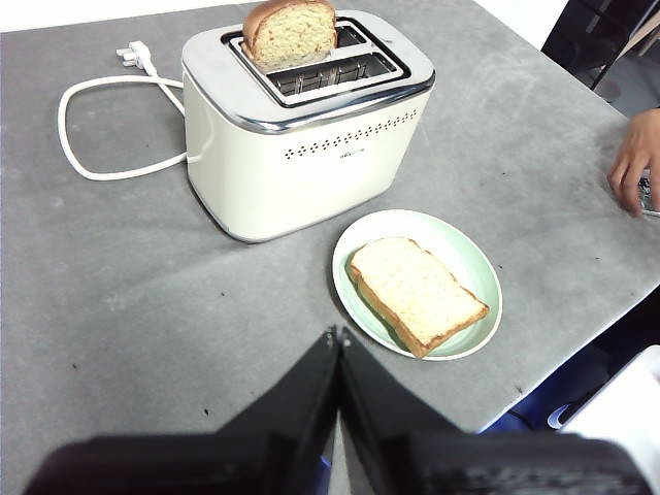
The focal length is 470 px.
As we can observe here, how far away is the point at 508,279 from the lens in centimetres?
58.9

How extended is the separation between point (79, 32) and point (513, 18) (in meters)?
1.237

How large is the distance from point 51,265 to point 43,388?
0.129 metres

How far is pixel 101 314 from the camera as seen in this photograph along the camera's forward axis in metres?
0.454

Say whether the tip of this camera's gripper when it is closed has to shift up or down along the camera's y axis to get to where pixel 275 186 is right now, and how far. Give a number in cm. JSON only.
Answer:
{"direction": "up", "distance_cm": 8.7}

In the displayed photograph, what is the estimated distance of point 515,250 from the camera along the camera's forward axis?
62.2 cm

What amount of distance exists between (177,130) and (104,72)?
152 mm

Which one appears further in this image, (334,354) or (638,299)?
(638,299)

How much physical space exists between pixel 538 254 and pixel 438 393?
0.861ft

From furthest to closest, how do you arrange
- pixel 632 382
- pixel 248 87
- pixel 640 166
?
pixel 640 166 > pixel 632 382 > pixel 248 87

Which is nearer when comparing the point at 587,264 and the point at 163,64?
the point at 587,264

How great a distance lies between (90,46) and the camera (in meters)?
0.692

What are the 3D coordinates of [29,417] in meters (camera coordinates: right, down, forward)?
(-0.255, 0.140, 0.388)

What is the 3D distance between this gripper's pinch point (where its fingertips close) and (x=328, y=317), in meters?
0.374

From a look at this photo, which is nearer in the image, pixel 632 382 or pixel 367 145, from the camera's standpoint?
pixel 367 145

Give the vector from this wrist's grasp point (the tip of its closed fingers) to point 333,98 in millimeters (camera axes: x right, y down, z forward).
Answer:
(-3, -164, 295)

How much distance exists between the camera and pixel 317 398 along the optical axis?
0.296ft

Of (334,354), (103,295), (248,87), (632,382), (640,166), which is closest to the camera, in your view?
(334,354)

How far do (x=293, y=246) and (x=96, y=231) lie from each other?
21.3 cm

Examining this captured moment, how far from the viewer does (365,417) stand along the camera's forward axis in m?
0.083

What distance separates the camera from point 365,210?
0.609 metres

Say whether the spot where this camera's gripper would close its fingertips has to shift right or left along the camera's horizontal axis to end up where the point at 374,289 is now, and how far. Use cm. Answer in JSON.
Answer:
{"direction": "right", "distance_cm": 4.1}

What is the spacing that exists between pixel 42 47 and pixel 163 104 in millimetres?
200

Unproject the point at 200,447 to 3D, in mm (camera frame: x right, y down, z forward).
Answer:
(-16, 23, 55)

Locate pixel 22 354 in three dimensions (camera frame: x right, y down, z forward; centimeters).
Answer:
(-28.0, 9.4, 41.7)

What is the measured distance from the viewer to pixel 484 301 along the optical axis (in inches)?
21.77

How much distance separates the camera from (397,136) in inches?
20.25
